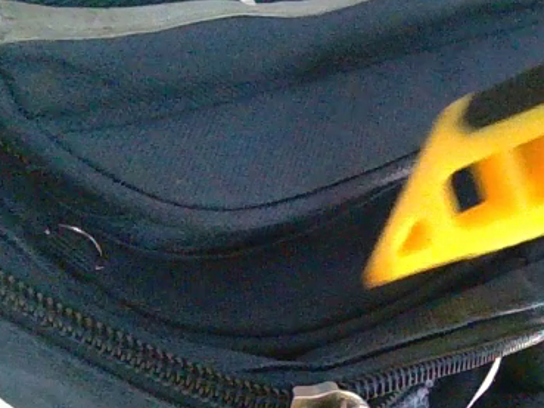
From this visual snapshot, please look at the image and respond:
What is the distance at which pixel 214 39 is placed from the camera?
14.0 cm

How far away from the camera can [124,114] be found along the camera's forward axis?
13.0 centimetres

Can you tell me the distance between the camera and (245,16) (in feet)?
0.479

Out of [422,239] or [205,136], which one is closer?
[422,239]

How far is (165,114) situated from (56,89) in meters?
0.023

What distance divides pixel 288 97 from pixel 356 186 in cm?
2.8

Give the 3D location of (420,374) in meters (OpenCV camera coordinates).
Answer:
(0.031, 0.036, 0.116)

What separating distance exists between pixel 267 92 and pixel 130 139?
3.8cm

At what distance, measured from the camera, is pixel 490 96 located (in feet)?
0.314

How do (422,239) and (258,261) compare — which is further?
(258,261)

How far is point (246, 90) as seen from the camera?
0.146 metres

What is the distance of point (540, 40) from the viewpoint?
0.204 metres

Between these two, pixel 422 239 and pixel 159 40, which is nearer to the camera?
pixel 422 239

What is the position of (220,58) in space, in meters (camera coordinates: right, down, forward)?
(-0.011, -0.033, 0.141)

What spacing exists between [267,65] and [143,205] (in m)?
0.049

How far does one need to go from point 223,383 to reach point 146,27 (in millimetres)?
78

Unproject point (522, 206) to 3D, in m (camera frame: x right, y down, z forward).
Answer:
(0.042, 0.000, 0.093)

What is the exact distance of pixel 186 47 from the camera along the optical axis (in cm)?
13.6

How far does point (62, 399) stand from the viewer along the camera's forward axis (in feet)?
0.408

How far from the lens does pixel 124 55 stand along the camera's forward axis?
12.9cm
